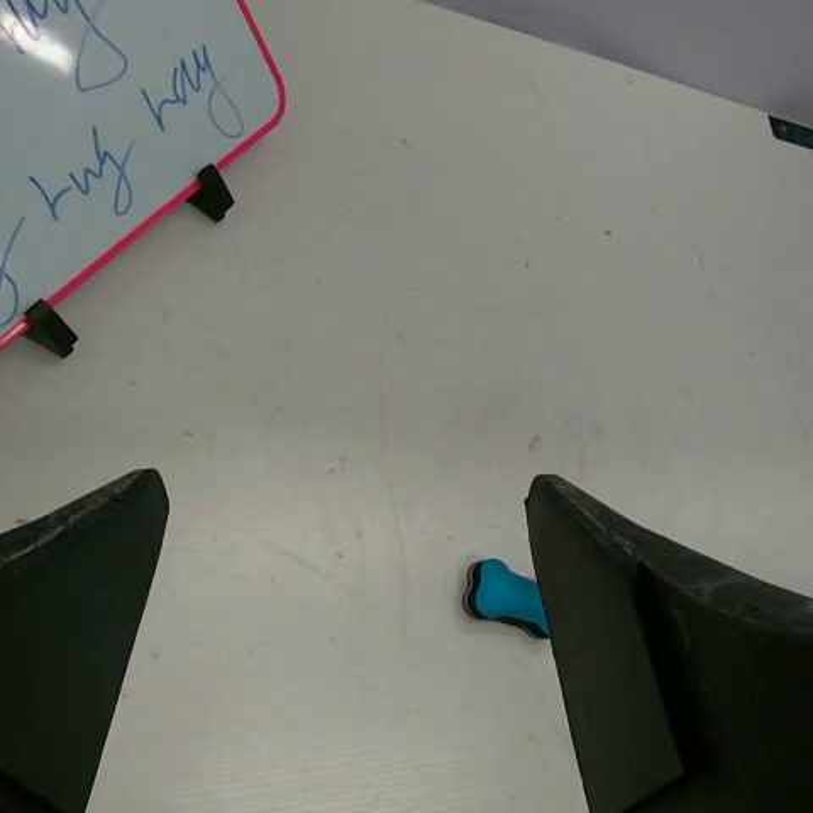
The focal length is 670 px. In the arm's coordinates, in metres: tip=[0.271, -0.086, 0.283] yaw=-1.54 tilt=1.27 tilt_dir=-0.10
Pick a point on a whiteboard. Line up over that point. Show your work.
Whiteboard: pixel (19, 136)
Going straight down, the gripper lands at: (182, 596)
Offset right in the image ≈ -0.120 m
Offset up in the image ≈ 0.230 m
Image right, in the arm's axes = (cos(yaw), sin(yaw)) = (cos(-1.54), sin(-1.54)) = (0.031, -1.000)
Image up, in the arm's axes = (-sin(yaw), cos(yaw)) = (1.000, 0.031)
Move = offset right * image right + offset up * image up = -0.120 * (0.031, -1.000) + 0.230 * (1.000, 0.031) = (0.226, 0.127) m
New position = tip + move = (0.271, -0.086) + (0.226, 0.127) = (0.497, 0.041) m
Distance to move = sqrt(0.226^2 + 0.127^2) = 0.259 m
Lined up before moving (within 0.02 m)? 0.259 >= 0.02, so no
